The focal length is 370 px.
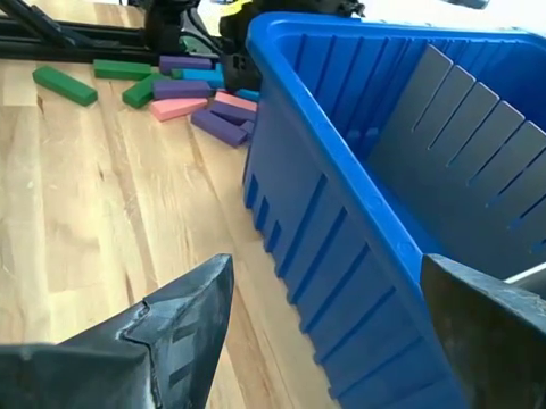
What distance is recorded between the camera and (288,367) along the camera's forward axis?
1.091 feet

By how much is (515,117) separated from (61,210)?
1.504 feet

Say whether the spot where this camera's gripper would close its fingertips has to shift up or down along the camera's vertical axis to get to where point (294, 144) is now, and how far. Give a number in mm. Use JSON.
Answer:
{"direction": "up", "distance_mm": 68}

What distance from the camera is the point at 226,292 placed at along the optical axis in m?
0.100

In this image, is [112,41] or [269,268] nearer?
[269,268]

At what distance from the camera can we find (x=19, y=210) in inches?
14.32

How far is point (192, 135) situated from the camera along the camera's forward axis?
1.620 feet

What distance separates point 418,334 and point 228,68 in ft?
1.167

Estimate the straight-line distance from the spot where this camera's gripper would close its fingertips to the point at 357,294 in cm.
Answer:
16.6

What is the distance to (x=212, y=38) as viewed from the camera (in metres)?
0.589

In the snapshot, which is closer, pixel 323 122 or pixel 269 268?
pixel 323 122

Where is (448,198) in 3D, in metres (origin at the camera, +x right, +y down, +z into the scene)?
(0.214, -0.008, 0.433)

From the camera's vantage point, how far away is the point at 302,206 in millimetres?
309

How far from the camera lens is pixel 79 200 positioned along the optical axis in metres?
0.388

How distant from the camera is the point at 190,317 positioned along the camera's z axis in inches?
2.95

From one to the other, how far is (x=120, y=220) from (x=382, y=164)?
0.348 m

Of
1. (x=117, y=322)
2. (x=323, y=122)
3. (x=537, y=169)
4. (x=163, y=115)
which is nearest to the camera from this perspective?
(x=117, y=322)

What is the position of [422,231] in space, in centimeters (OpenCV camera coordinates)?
(19.8, 3.5, 47.4)

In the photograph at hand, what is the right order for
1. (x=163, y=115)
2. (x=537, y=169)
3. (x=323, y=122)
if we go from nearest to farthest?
(x=323, y=122) → (x=537, y=169) → (x=163, y=115)

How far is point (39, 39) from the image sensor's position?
0.497m

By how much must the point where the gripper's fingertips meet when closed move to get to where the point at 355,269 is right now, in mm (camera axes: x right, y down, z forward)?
(42, 28, 149)

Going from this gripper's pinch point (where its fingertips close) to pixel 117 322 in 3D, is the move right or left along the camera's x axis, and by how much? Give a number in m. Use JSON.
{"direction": "left", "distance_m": 0.045}

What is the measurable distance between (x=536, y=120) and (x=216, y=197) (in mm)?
440

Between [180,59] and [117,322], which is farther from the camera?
[180,59]

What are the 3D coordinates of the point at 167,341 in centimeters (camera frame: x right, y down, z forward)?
(-1.8, 2.4, 6.6)

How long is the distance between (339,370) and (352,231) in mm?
138

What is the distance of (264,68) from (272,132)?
0.065 m
